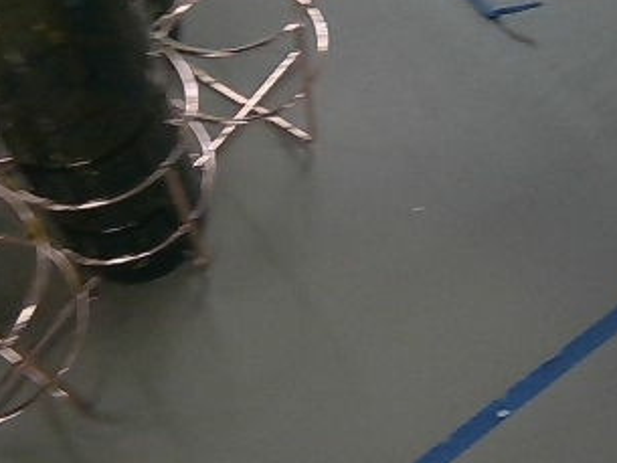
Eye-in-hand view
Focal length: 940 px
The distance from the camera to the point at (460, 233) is 47.8 cm.
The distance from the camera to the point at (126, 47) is 35.1 cm.
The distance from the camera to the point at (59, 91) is 34.8 cm.
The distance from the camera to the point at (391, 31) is 53.1 cm.
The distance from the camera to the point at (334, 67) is 52.2 cm.
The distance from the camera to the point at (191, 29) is 53.7 cm.
